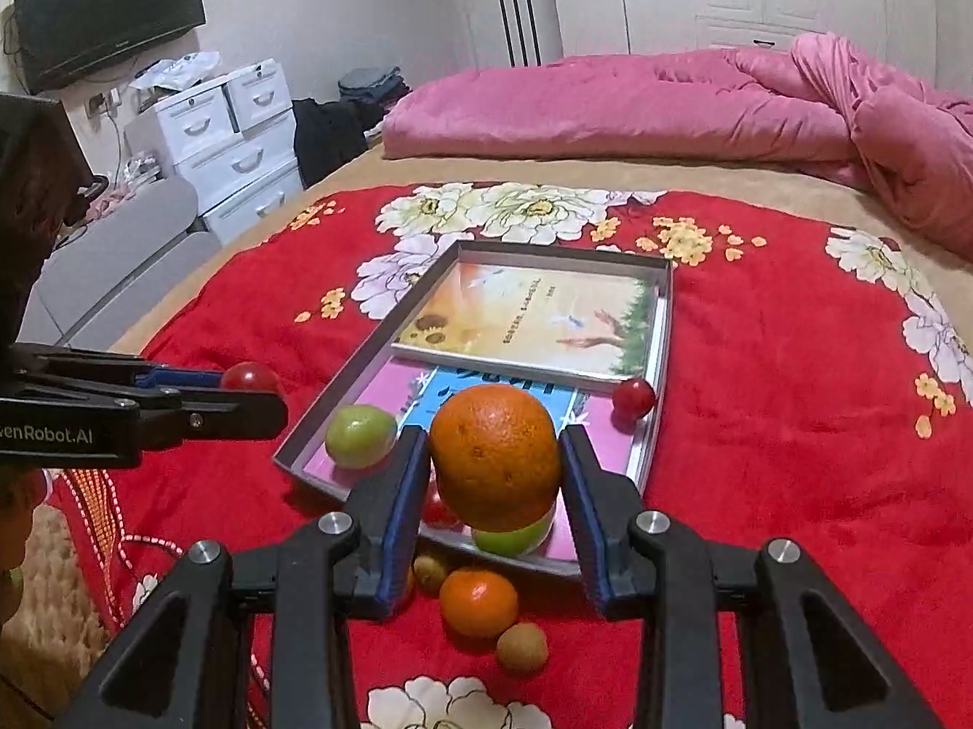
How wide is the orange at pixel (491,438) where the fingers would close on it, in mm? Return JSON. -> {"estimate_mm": 32}
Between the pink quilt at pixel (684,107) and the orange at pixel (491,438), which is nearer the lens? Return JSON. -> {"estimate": "orange"}
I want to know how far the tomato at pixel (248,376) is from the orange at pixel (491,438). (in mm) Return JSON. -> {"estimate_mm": 112}
